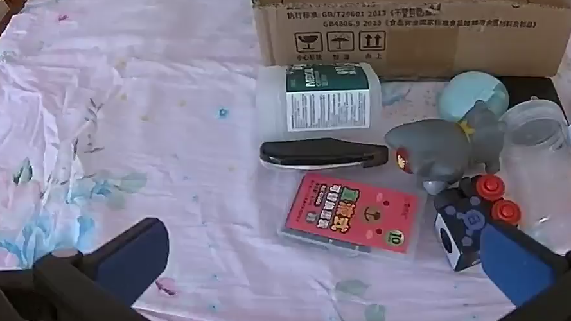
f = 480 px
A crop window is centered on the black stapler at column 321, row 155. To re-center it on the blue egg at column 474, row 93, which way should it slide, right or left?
Right.

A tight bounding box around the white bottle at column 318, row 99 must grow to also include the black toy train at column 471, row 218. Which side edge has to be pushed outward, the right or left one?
Right.

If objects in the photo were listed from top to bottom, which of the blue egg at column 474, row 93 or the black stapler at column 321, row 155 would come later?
The black stapler.

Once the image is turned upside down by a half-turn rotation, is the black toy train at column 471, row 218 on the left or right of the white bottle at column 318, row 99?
Left.

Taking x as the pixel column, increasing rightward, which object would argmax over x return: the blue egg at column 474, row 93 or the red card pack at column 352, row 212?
The blue egg.

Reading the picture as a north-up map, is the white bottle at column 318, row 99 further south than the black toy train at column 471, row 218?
No.

